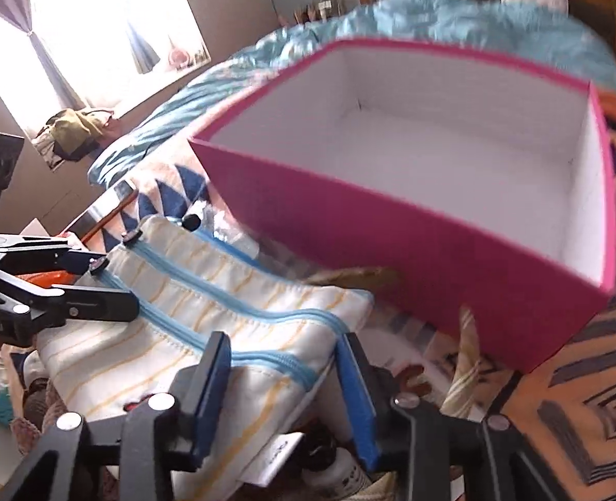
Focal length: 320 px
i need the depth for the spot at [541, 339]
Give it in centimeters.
13.0
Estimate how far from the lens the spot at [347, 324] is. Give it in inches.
5.4
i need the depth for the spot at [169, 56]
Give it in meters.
2.013
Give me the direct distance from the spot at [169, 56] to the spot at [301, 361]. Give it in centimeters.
270.0
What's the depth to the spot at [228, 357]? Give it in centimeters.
11.1
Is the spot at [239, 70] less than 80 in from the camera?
yes
